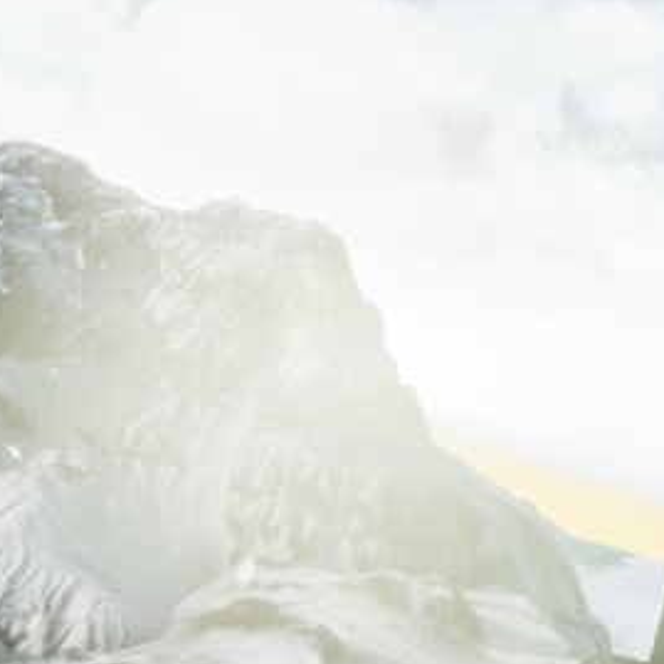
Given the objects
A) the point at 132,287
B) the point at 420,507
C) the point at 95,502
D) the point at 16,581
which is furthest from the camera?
the point at 132,287

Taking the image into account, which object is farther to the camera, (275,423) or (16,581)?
(275,423)

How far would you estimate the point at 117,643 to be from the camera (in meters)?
7.27

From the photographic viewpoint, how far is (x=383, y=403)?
12293mm

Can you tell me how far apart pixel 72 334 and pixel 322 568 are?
5393 mm

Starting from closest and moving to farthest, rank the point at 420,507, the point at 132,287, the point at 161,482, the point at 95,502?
the point at 95,502 → the point at 161,482 → the point at 420,507 → the point at 132,287

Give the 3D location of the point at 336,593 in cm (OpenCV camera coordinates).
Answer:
(9, 282, 842)

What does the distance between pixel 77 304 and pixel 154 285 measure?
5.29 feet

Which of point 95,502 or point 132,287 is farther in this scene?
point 132,287

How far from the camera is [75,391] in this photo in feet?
37.0

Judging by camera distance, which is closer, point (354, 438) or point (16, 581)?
point (16, 581)

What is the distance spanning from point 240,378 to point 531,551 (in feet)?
20.4

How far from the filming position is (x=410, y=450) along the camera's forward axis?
12376 mm

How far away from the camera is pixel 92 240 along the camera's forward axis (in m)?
15.0

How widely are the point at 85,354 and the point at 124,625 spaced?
5.27 meters

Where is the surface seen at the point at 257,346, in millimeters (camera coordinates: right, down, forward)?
(-1065, 259, 12296)

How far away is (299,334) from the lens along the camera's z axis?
12497 mm

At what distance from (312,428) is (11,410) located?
3.81 metres

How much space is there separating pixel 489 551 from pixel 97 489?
18.3 ft

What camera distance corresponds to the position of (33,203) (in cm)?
1410

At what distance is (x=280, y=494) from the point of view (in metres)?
10.4

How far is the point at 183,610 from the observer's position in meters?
8.36

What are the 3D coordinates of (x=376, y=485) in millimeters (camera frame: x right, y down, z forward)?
(669, 2158, 10948)
